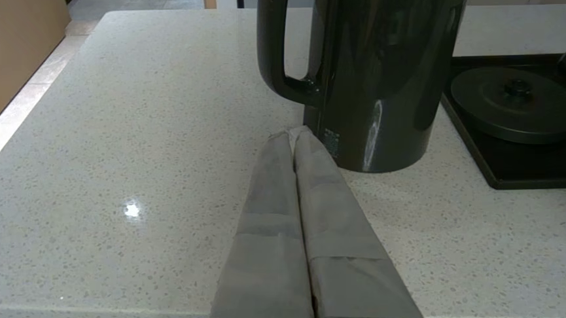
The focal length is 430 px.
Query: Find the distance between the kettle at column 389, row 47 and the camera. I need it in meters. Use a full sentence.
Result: Relative to the camera, the kettle at column 389, row 47 sits at a depth of 0.372 meters.
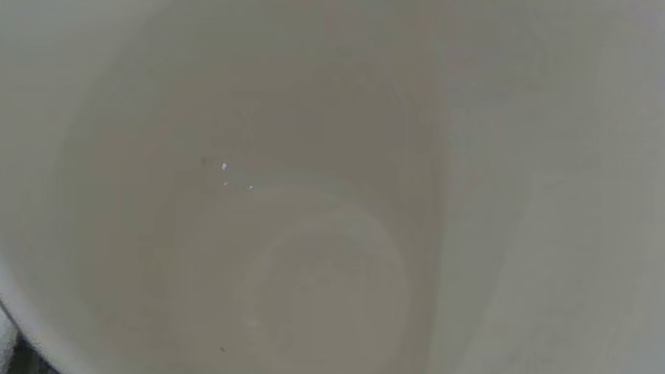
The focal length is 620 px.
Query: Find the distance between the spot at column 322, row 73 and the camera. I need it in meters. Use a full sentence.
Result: Relative to the camera, the spot at column 322, row 73 sits at a depth of 0.125 meters.
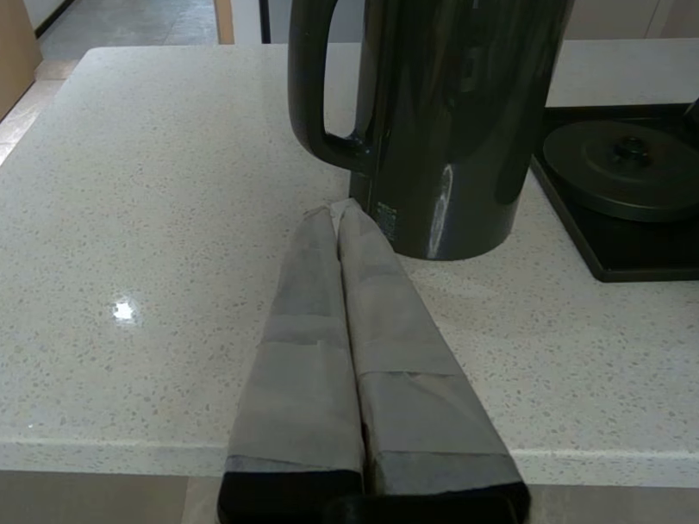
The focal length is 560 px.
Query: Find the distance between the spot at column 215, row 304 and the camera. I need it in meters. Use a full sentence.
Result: Relative to the camera, the spot at column 215, row 304 sits at a depth of 0.422 meters.
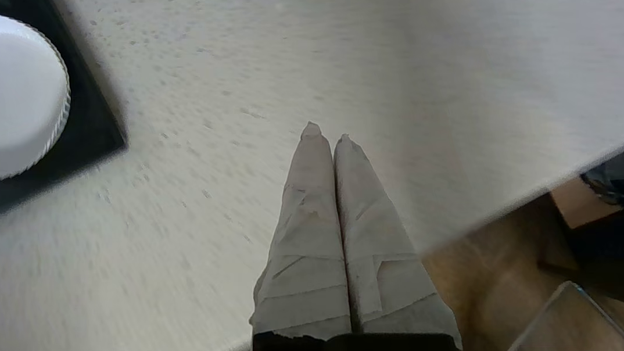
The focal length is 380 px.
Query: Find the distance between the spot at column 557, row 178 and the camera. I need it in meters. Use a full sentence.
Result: Relative to the camera, the spot at column 557, row 178 sits at a depth of 0.284 meters.
